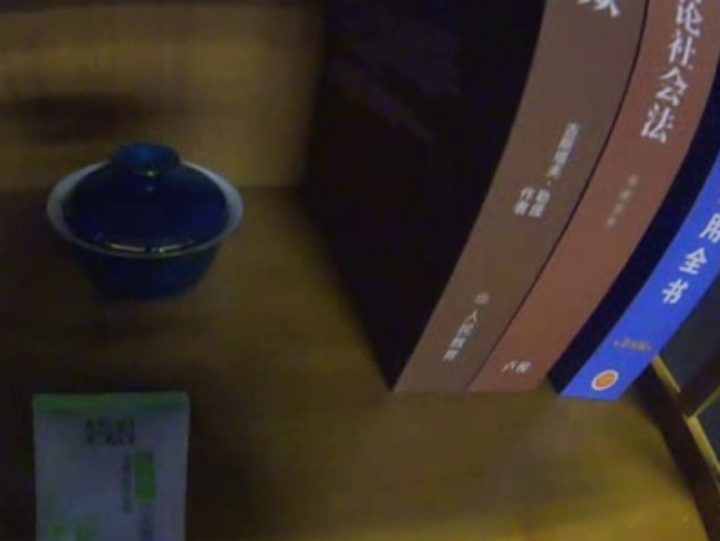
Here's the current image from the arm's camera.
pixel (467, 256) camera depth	0.19 m.
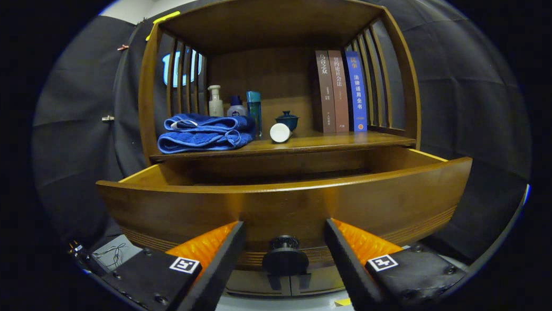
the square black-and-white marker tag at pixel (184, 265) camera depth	0.06 m.
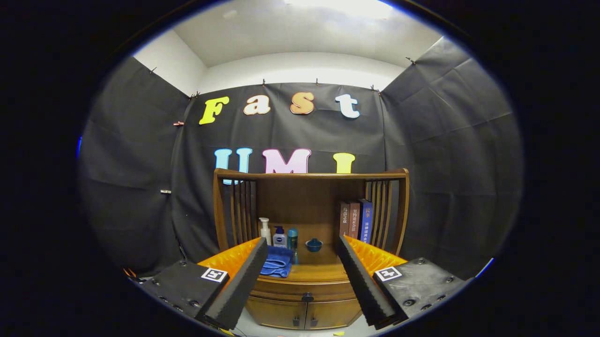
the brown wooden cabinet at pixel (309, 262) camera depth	0.51 m.
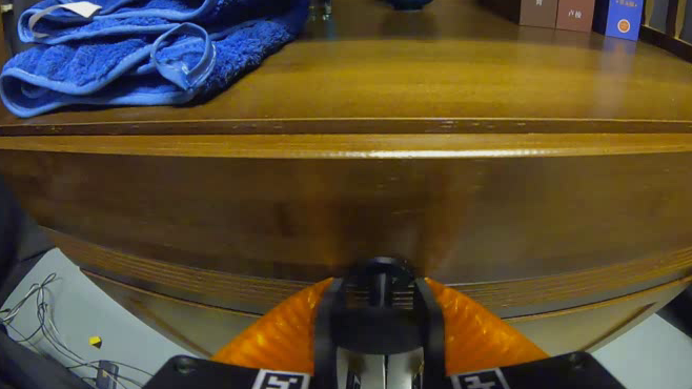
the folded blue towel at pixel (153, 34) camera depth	0.12 m.
